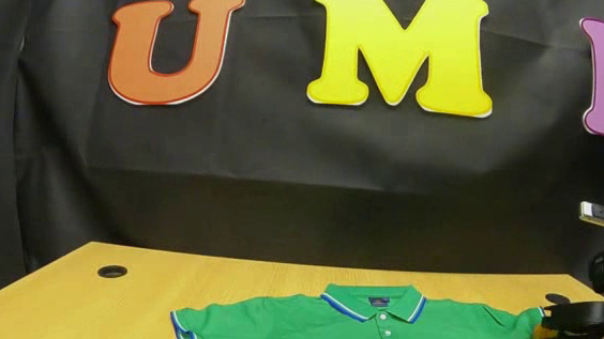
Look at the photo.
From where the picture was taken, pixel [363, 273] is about 578 millimetres away.
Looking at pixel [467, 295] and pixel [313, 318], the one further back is pixel [467, 295].
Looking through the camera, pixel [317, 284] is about 521 millimetres away.
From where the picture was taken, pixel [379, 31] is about 564 millimetres away.
